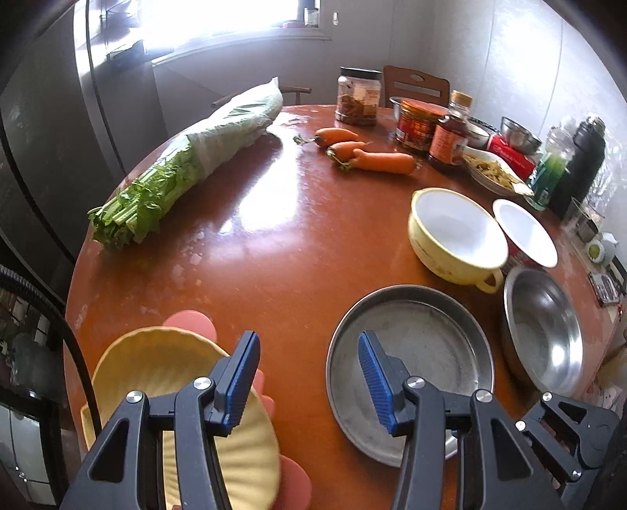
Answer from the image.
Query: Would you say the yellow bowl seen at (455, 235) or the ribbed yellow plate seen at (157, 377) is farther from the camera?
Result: the yellow bowl
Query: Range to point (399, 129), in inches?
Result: roughly 15.0 inches
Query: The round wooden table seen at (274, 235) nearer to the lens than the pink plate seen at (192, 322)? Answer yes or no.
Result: no
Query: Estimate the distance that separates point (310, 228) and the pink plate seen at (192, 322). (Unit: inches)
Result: roughly 6.0 inches
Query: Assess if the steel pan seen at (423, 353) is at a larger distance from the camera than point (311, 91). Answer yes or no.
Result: no
